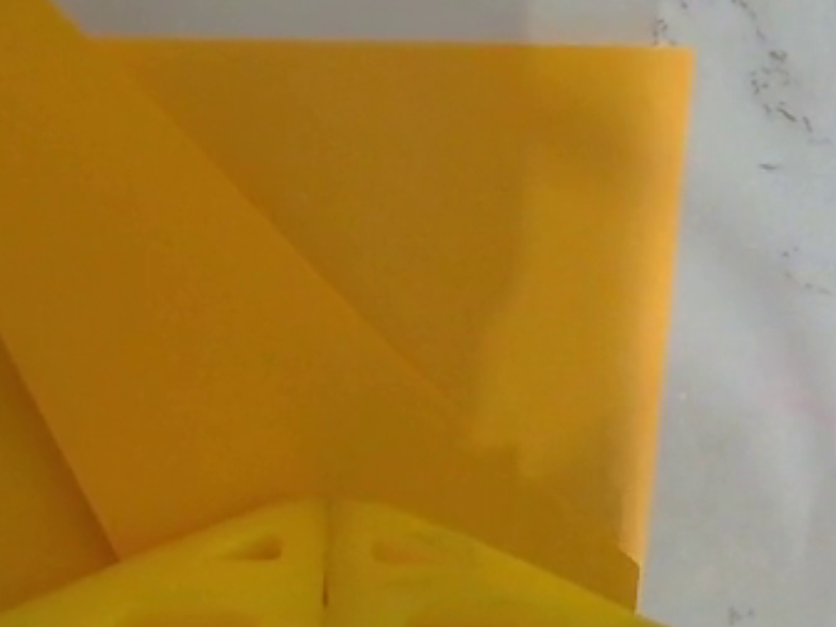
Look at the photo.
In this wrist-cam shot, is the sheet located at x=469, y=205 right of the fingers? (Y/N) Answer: Y
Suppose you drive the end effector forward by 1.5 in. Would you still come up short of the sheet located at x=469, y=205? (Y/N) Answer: N
